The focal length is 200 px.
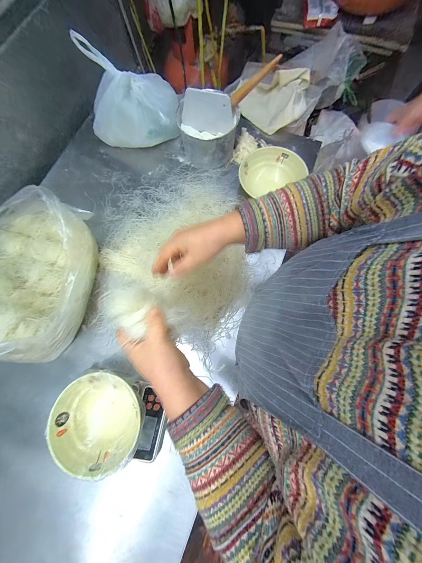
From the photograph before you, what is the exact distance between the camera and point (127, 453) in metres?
0.361

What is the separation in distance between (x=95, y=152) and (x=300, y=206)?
709 mm

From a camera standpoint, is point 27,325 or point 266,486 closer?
point 266,486

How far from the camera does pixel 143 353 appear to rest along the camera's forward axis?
258 millimetres

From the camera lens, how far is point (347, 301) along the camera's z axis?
173 mm

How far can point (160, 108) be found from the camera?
0.550 meters

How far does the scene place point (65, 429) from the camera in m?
0.391

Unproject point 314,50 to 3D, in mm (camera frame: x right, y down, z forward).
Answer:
(430, -960, 815)

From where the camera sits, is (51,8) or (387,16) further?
(387,16)

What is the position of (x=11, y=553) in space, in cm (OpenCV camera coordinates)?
(-41.6, 56.7, 40.9)

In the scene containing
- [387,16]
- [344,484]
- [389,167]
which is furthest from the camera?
[387,16]

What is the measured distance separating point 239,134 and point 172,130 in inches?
8.56

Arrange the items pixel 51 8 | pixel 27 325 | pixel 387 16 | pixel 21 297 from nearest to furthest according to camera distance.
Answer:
pixel 27 325, pixel 21 297, pixel 51 8, pixel 387 16

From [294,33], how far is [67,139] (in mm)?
1106

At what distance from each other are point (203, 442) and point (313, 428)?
13.2 centimetres

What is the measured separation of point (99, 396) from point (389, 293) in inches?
20.49

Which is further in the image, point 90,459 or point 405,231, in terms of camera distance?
point 90,459

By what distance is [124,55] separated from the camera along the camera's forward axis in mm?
785

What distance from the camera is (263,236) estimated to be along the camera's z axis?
29.7 cm

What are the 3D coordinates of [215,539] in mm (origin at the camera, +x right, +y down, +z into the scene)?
(4, 261, 198)

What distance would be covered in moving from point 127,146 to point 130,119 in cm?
9.4

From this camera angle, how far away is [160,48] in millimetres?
942

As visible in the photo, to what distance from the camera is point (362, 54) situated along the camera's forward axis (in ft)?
2.631
